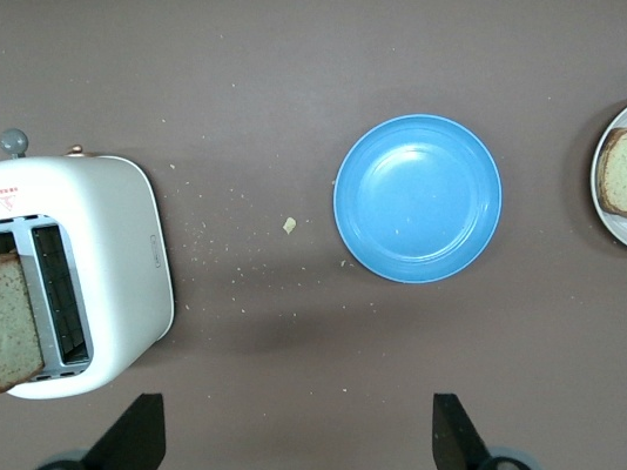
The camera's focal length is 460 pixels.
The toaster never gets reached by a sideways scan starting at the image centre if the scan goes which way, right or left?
right
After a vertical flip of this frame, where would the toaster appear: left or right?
left
